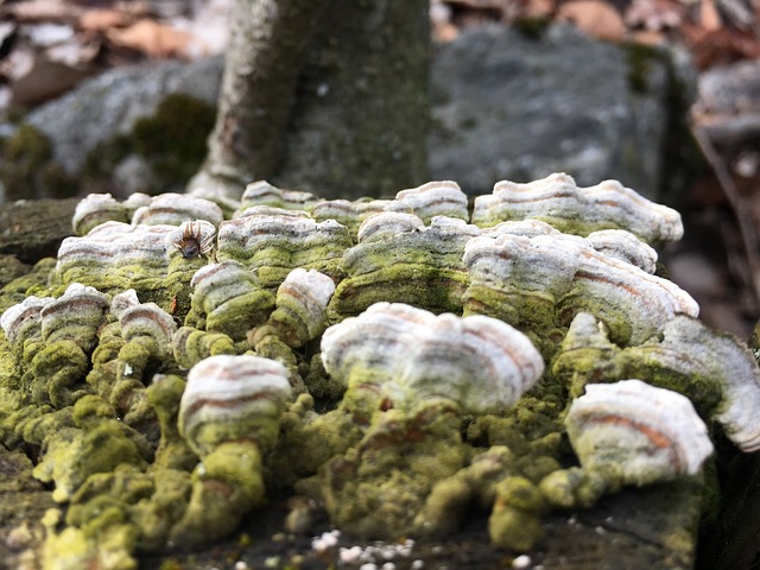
<question>Give the true size of the dry fallen leaf at column 152, row 39 along its longest axis. In metres, please.</question>
<answer>approximately 0.12 m</answer>
<question>How far is the dry fallen leaf at column 152, row 39 located from the gray rock at column 544, row 111, in metres?</question>
<answer>approximately 0.57 m</answer>
<question>Where along the depth axis is the dry fallen leaf at column 152, row 39, counting from the camera, in metres?</question>
<answer>approximately 1.71 m</answer>
<question>For this image, determine the depth of the gray rock at column 544, row 111. In metres, please.</question>
<answer>approximately 1.53 m</answer>
